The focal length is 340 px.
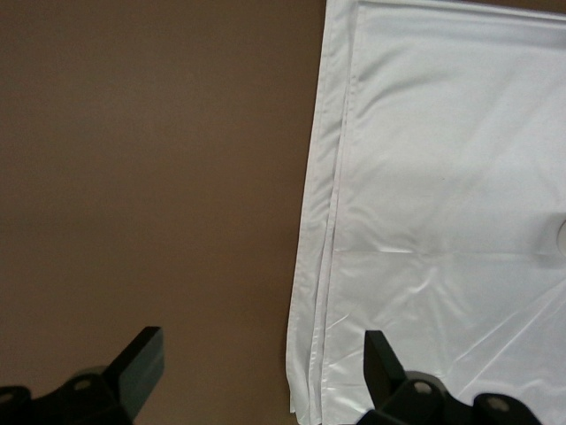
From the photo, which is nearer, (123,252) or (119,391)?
(119,391)

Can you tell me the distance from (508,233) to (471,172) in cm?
12.4

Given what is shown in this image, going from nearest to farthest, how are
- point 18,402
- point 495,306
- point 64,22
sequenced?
1. point 18,402
2. point 64,22
3. point 495,306

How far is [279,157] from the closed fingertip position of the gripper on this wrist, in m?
0.374

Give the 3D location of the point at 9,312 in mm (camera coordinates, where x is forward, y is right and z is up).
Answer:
(539, -438, -153)

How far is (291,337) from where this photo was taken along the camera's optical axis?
0.574 meters

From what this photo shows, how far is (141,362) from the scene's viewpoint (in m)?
0.130

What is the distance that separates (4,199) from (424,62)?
640 millimetres

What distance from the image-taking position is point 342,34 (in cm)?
47.1

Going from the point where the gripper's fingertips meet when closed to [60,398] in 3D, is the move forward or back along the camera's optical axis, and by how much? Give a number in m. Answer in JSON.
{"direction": "back", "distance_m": 0.062}

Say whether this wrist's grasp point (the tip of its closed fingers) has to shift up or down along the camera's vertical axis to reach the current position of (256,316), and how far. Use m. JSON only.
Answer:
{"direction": "down", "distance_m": 0.103}

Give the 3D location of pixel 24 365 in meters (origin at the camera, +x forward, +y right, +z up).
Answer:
(0.561, -0.431, -0.245)

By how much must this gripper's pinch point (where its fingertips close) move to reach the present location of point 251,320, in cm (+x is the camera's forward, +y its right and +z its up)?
(40.1, -4.6, -11.0)

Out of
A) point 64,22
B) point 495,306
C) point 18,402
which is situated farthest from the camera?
point 495,306

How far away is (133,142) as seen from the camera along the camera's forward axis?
49.0 centimetres

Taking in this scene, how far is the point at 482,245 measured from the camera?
55.5cm

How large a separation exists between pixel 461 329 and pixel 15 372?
75.4 cm

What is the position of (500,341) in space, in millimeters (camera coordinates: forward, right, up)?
(599, 378, -220)

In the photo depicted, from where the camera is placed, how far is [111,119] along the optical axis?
1.580ft

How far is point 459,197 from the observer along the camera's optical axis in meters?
0.534

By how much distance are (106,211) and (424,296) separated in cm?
52.2

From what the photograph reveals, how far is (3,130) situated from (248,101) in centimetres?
34.7

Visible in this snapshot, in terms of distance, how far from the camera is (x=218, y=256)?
21.13 inches

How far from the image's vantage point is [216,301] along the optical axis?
55.4 centimetres

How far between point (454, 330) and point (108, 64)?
682 mm

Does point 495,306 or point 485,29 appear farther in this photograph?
point 495,306
